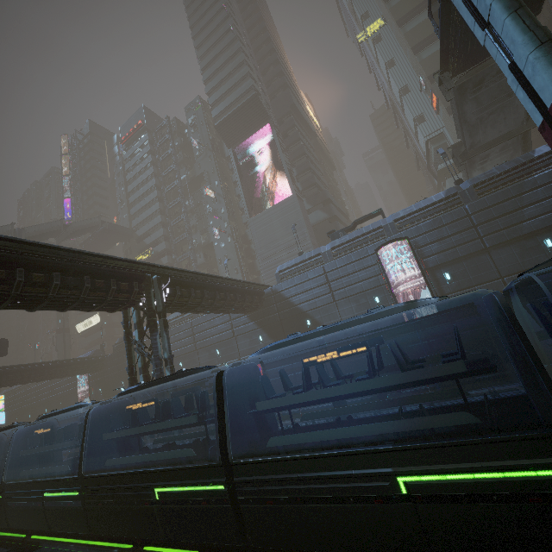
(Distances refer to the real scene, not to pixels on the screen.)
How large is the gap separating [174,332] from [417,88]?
168 feet

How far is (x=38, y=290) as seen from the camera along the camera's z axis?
1262cm

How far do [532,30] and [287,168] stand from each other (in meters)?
35.8

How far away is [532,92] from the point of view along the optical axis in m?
9.82

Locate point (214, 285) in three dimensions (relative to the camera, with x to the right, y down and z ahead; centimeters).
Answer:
(-502, 81, 2245)

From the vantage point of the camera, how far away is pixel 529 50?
930 cm

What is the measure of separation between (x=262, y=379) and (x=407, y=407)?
12610 millimetres

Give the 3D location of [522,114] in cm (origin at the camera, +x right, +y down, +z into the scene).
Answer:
(1973, -1295, 2211)

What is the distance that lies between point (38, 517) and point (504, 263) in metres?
31.1

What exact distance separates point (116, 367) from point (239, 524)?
1555 inches

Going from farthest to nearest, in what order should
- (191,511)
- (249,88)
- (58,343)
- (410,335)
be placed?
(58,343) → (249,88) → (410,335) → (191,511)

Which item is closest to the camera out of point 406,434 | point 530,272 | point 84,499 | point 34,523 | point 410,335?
point 530,272

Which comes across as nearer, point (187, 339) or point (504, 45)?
point (504, 45)

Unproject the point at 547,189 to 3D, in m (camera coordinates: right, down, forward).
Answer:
(18.41, -5.88, 18.73)

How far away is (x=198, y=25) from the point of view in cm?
5422

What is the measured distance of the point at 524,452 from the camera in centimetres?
510

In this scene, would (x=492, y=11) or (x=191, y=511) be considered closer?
(x=191, y=511)

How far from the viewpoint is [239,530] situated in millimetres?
8008

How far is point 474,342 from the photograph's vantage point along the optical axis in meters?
19.8

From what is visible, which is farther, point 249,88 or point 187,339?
point 249,88

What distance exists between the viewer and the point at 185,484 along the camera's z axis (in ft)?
29.4

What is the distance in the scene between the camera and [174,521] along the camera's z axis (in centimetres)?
914

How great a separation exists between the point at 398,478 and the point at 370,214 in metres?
25.0
